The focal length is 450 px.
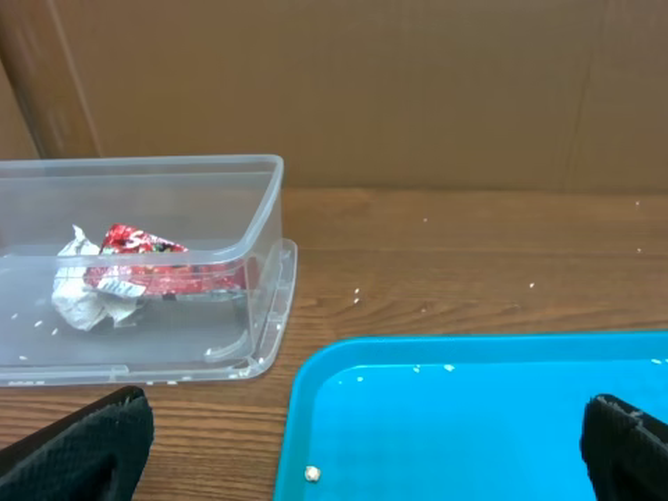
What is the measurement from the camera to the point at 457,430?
0.274m

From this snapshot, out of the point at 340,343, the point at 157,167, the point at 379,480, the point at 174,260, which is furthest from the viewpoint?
the point at 157,167

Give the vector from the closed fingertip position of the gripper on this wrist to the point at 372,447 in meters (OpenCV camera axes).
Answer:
(0.017, 0.084, 0.174)

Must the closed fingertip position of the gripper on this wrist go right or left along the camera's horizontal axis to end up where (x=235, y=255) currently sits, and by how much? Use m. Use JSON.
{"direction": "left", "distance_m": 0.066}

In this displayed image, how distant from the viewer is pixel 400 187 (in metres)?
0.613

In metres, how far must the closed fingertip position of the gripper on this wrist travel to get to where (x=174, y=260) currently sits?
0.212

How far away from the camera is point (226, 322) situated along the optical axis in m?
0.321

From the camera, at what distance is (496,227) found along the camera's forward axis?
503mm

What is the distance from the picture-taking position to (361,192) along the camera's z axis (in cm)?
60.4

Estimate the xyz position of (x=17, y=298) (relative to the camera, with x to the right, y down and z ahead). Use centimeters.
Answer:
(-21.6, 3.3, 32.4)

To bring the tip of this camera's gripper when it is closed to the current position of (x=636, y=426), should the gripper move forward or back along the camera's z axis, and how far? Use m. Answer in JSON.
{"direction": "back", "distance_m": 0.021}

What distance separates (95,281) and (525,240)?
40.2cm

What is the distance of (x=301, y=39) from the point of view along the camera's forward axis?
1.777 feet

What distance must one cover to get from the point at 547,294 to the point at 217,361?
11.17 inches

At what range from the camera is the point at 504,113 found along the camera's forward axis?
54.3 cm

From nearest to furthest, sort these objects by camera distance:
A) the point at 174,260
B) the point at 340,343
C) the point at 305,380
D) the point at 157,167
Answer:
the point at 174,260, the point at 305,380, the point at 340,343, the point at 157,167

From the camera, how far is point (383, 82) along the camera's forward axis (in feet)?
1.803

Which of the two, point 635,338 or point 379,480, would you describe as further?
point 635,338

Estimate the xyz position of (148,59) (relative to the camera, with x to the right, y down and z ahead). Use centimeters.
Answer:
(-23.3, -24.1, 58.7)

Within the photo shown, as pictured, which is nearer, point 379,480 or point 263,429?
point 379,480

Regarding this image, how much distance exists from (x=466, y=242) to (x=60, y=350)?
378mm

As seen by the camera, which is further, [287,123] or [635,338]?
[287,123]

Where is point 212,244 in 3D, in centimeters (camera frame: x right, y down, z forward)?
(-12.2, -0.6, 46.9)

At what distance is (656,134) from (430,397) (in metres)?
0.469

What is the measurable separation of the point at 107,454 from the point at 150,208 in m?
0.398

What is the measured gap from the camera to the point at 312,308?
39.7 cm

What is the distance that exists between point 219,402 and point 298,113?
1.289 ft
